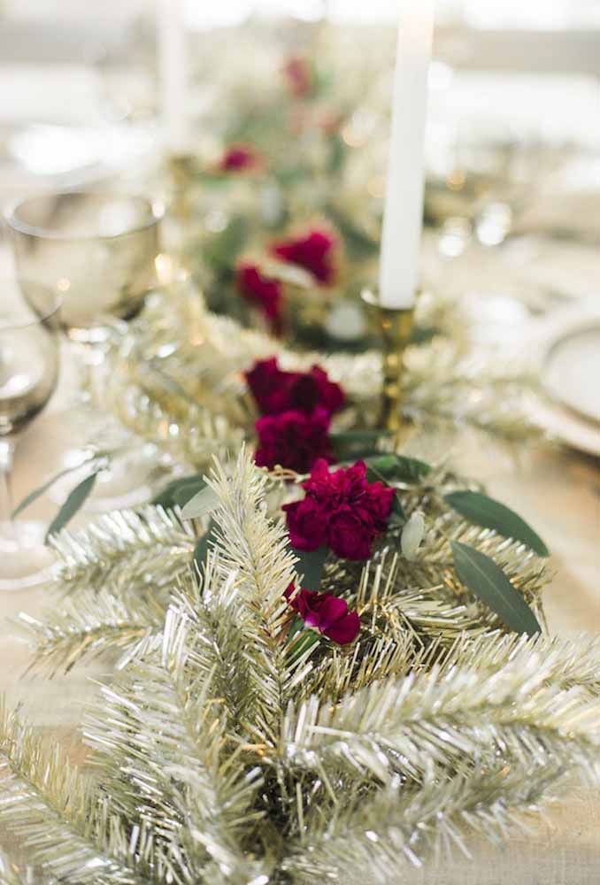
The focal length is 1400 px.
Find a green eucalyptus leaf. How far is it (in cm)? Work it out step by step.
Location: (496, 518)
Opposite edges: (450, 493), (549, 550)
Size in pixels = sqrt((549 - 450)^2 + (550 - 493)^2) = 114 px
Actual size ≈ 5.3 cm
Depth = focal length * actual size / size in pixels = 1400 * 5.3 / 114 = 65.1 cm
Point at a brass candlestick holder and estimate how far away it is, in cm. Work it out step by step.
Location: (392, 365)
Opposite edges: (373, 292), (397, 446)
Size in pixels = sqrt((397 - 373)^2 + (446 - 292)^2) = 156 px
Actual size ≈ 8.4 cm
Depth = focal length * actual size / size in pixels = 1400 * 8.4 / 156 = 75.4 cm
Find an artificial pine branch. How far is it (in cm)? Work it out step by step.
Location: (91, 627)
Opposite edges: (34, 642), (164, 606)
Size in pixels = sqrt((164 - 34)^2 + (642 - 606)^2) = 135 px
Actual size ≈ 6.0 cm
Depth = focal length * actual size / size in pixels = 1400 * 6.0 / 135 = 62.2 cm
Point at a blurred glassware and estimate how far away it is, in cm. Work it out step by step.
Location: (93, 303)
Opposite edges: (82, 192), (111, 508)
Size in pixels = sqrt((111 - 82)^2 + (508 - 192)^2) = 317 px
Actual size ≈ 17.8 cm
Depth = focal length * actual size / size in pixels = 1400 * 17.8 / 317 = 78.6 cm
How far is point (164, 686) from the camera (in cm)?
53.9
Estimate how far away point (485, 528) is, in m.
0.658
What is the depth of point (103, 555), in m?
0.661
